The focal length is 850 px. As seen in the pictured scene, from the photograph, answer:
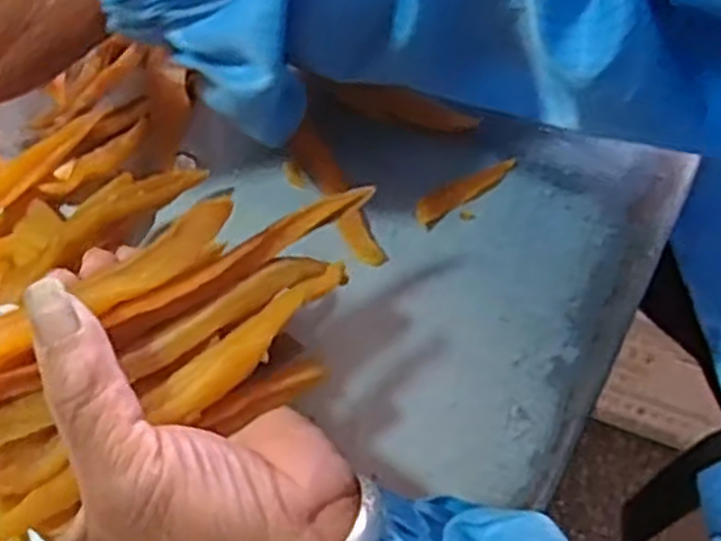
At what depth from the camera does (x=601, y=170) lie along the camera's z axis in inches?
16.06

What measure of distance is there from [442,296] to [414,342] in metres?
0.025

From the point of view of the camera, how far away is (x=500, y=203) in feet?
1.304

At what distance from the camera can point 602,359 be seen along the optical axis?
14.56 inches

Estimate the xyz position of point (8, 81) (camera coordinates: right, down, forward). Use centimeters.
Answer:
(-13.1, -7.0, 30.2)

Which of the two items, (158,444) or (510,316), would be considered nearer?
(158,444)

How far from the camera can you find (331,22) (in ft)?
1.061

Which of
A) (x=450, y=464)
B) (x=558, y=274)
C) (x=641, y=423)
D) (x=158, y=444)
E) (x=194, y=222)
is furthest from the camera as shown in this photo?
(x=641, y=423)

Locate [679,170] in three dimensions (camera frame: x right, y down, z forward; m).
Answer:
(0.142, -0.045, 0.405)

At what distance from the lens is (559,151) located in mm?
409

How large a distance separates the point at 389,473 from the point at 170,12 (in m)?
0.193

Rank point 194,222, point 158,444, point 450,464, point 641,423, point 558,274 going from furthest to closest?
point 641,423 > point 558,274 > point 450,464 > point 194,222 > point 158,444

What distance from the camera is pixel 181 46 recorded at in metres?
0.300

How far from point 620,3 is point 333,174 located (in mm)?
144

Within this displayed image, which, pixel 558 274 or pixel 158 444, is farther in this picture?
pixel 558 274

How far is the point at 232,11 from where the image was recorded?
282 millimetres

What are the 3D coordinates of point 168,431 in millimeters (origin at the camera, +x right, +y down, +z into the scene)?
(-58, 48, 253)

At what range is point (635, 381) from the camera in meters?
1.043

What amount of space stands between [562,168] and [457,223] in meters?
0.058

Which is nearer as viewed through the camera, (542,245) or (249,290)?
(249,290)

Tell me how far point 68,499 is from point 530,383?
0.624 feet

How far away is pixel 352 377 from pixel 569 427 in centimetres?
8.7

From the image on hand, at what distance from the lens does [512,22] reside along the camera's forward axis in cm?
34.5
